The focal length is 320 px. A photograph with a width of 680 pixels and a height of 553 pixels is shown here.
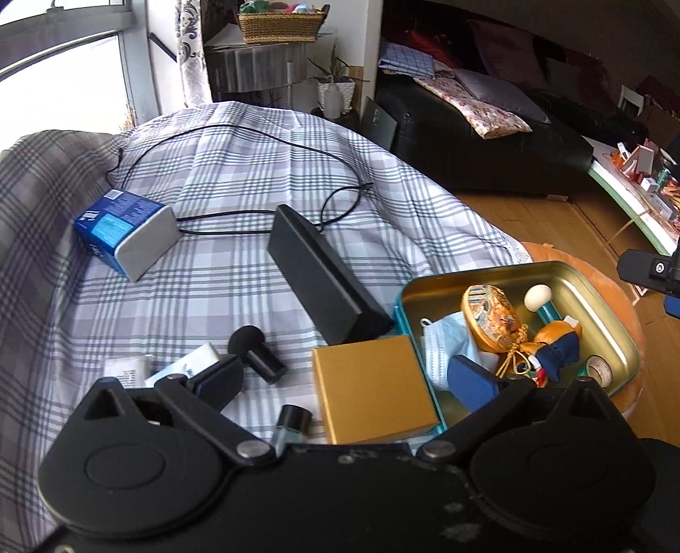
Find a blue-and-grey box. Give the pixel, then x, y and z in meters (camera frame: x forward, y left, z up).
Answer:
[127,234], at (0.310, 0.264, 0.054)

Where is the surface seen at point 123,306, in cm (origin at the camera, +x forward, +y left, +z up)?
(31.4, 27.3, -3.2)

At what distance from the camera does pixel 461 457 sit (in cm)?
5.5

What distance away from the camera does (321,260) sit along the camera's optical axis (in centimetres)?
28.9

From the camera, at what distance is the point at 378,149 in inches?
24.97

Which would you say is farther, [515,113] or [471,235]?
[515,113]

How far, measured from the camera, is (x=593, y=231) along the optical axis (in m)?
1.182

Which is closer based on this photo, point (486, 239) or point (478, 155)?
point (486, 239)

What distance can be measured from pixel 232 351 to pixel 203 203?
0.282 meters

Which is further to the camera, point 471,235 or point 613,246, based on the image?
point 613,246

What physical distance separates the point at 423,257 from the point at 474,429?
35.7cm

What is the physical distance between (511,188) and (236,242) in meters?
1.227

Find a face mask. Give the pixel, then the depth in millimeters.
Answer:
(442, 345), 266 millimeters

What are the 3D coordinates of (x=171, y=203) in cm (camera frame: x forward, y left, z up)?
(44.6, 28.6, 12.5)

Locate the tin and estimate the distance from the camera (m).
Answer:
(612, 323), 0.318 m

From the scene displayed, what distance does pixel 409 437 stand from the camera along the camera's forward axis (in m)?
0.244

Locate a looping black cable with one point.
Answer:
(283, 141)

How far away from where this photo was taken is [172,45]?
0.866m

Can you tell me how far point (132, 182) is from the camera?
48.5 cm

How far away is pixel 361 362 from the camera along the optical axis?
9.99 inches

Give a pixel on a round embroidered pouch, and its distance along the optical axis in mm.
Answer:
[493,319], 285 mm

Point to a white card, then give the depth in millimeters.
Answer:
(191,365), 245 millimeters

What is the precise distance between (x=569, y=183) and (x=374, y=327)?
1.484m
